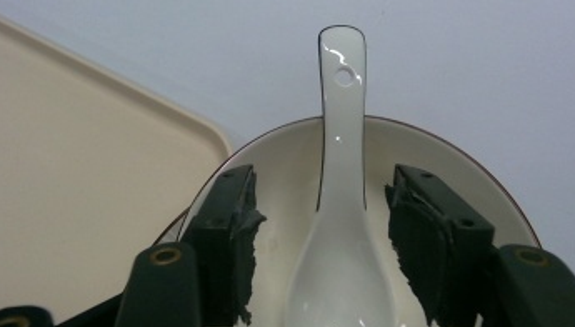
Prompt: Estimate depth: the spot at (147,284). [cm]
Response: 6.1 cm

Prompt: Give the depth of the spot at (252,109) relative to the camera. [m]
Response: 0.230 m

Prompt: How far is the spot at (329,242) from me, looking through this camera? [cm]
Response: 14.6 cm

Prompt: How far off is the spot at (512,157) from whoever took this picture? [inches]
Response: 8.4 in

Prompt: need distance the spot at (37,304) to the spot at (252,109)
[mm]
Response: 152 mm

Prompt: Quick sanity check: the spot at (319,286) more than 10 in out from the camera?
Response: No

